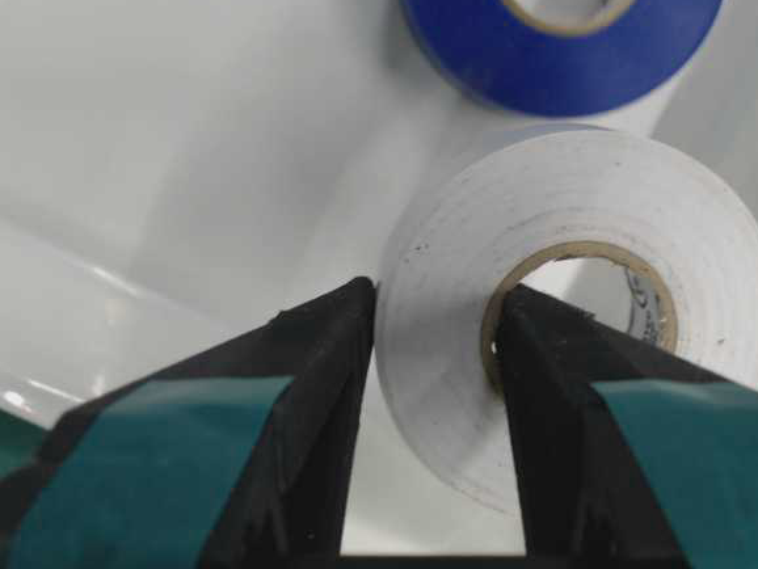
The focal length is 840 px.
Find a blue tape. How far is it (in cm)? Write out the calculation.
Position in the image: (459, 29)
Edges: (417, 40), (703, 40)
Size in the image = 703 − 417 = 286 px
True size ≈ 6.6 cm
Depth = focal length × true size ÷ size in the image = 840 × 6.6 ÷ 286 = 19.4 cm
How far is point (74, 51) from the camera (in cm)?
19.9
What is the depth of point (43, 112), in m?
0.200
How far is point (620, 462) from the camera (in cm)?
7.8
